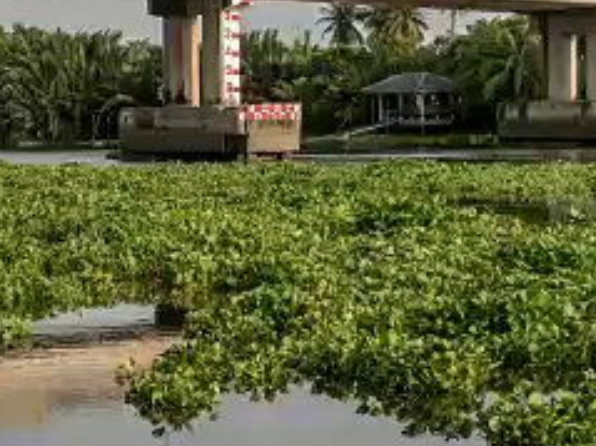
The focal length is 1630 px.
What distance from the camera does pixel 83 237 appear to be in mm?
16536

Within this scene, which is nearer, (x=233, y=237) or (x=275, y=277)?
(x=275, y=277)

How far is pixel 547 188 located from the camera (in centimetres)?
2688

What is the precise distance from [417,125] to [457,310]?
67.2 meters

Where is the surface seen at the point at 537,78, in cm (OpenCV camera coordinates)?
(1075, -650, 7429)

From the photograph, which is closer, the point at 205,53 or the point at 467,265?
the point at 467,265

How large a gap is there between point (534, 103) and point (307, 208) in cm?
4343

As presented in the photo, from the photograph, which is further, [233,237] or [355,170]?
[355,170]

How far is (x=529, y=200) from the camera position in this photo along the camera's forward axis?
25.1 meters

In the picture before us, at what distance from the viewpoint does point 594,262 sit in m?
12.7

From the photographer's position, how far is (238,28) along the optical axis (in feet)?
166

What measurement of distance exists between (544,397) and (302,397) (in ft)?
4.41

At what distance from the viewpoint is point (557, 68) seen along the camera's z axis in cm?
6336

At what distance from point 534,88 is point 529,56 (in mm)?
1768

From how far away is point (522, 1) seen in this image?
187 ft

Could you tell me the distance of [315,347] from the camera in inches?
375

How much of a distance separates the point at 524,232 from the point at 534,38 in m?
60.3

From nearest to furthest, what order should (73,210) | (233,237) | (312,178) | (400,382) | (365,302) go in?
(400,382) < (365,302) < (233,237) < (73,210) < (312,178)

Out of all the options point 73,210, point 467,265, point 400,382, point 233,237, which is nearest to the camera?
point 400,382

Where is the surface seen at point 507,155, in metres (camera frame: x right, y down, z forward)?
(6.15, -1.97, 48.45)

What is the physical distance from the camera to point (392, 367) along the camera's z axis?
896 centimetres

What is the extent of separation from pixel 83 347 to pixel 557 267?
3.80m

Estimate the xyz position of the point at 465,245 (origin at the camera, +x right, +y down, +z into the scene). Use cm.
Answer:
(148, 20, 1454)
